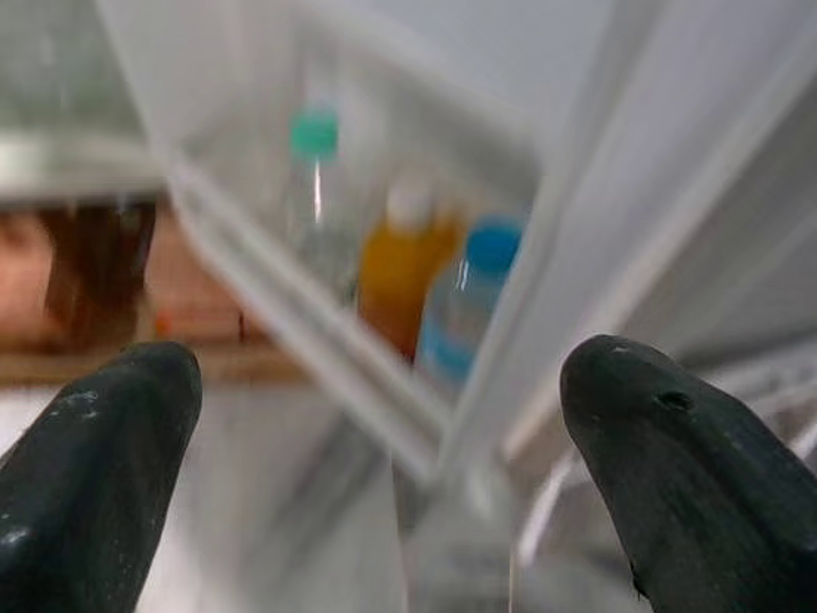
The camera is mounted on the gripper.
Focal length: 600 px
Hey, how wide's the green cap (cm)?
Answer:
2.9 cm
